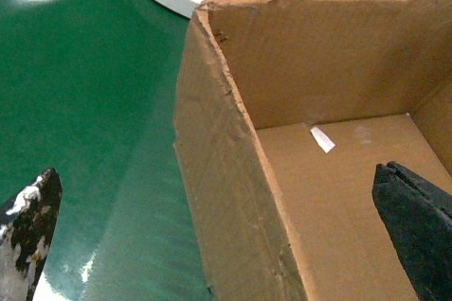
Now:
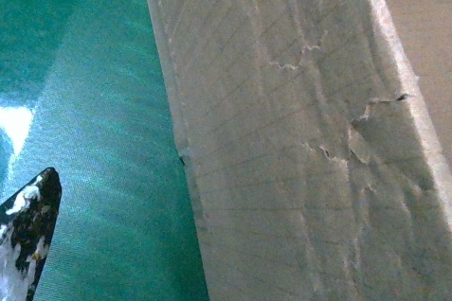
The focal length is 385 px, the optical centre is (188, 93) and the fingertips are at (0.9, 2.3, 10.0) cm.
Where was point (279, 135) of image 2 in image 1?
[256, 265]
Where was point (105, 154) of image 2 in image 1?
[151, 286]
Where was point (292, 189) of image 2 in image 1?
[265, 297]
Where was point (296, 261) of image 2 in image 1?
out of view
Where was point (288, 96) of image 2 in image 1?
[256, 242]
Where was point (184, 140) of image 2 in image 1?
[209, 272]
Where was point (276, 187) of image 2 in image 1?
[259, 297]
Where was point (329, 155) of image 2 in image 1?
[275, 274]
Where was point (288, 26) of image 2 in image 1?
[252, 206]
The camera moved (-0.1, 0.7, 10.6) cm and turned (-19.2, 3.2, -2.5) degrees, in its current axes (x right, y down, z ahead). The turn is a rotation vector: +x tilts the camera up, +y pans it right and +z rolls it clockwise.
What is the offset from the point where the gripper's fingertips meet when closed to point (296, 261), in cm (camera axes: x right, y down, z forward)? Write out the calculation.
In image 1: out of view, so can't triangulate
Depth by eye ≈ 10.4 cm
Right of the camera = (x - centre x) * depth / focal length = (296 - 188) * 10.4 / 385 = 2.9 cm
Down from the camera = (y - centre y) * depth / focal length = (261 - 93) * 10.4 / 385 = 4.5 cm
From the fingertips = (right, down, depth) - fingertips = (2.9, 4.5, 10.4) - (0.9, 2.3, 10.0) = (2.0, 2.2, 0.4) cm
Between the fingers? no
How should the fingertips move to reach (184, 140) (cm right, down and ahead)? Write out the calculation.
In image 1: (209, 272)
Lens distortion: small
With the camera's turn undone = (209, 272) rotated by (19.2, -3.2, 2.5) degrees = (182, 132)
Shift in y = 132 - 140 = -8 px, too small to triangulate
Depth by eye ≈ 26.1 cm
Right of the camera = (x - centre x) * depth / focal length = (184 - 188) * 26.1 / 385 = -0.3 cm
Down from the camera = (y - centre y) * depth / focal length = (140 - 93) * 26.1 / 385 = 3.2 cm
From the fingertips = (right, down, depth) - fingertips = (-0.3, 3.2, 26.1) - (0.9, 2.3, 10.0) = (-1.2, 0.9, 16.1) cm
Between the fingers? no
